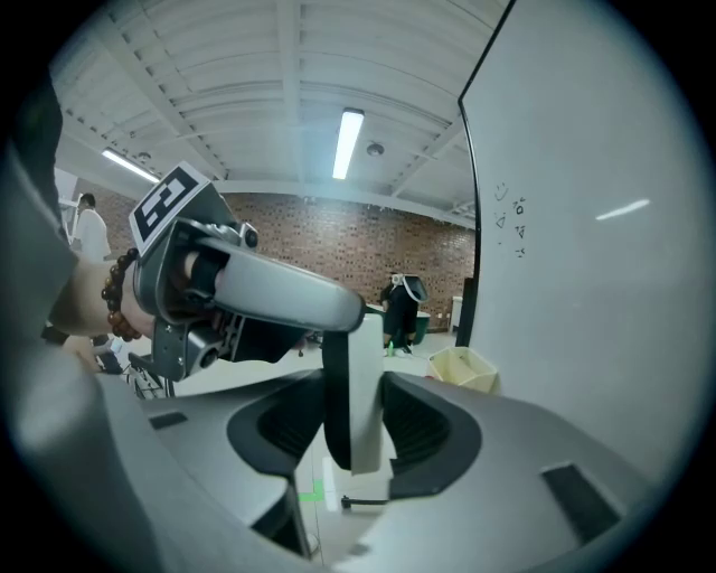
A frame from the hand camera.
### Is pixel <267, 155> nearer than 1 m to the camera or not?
no

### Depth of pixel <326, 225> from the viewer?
about 285.9 cm

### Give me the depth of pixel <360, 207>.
about 298.4 cm

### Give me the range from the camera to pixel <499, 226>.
about 27.3 cm

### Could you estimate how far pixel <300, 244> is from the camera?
about 277.2 cm

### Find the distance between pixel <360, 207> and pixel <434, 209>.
about 165.2 cm

